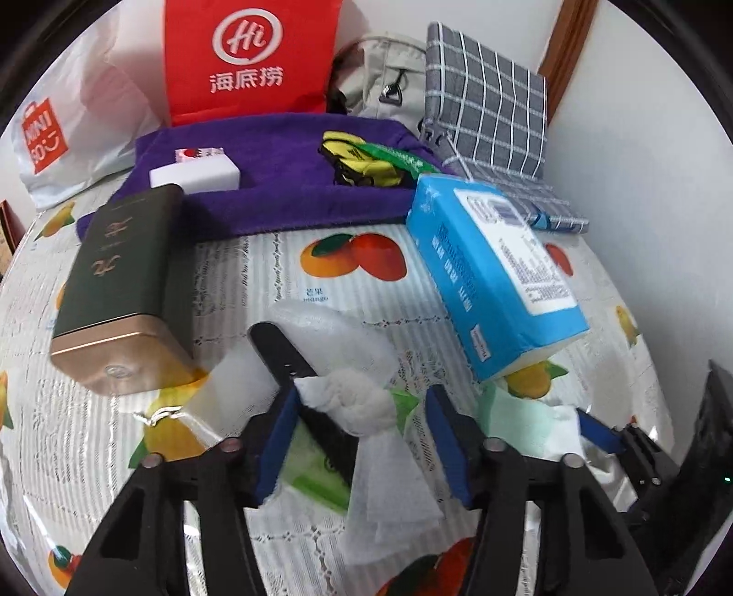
- Quick one: depth of the spot at pixel (495,376), in meters? Answer in JSON.
- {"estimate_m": 0.166}
- Is the spot at pixel (313,318) nearer the camera than the spot at pixel (537,363) is? Answer in JSON.
- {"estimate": true}
- the camera and the spot at pixel (221,359) less than 0.08 metres apart? Answer in JSON.
- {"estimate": false}
- What's the camera's distance to the spot at pixel (398,114), in meters? Answer in JSON.
- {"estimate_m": 0.324}
- From the camera, how far is the spot at pixel (385,213), in meters? Answer in JSON.
- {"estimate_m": 0.229}
- Estimate how far from the lens the spot at pixel (529,301) is. [meters] Answer in JSON.
- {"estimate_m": 0.148}
- Judging from the image, how far is the spot at pixel (385,213) from the spot at pixel (495,376), in meters? Answer in JSON.
- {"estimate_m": 0.156}
- Estimate how far the spot at pixel (398,114) lies from the spot at pixel (221,359) in the physical scene. [meters] Answer in JSON.
- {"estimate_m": 0.385}
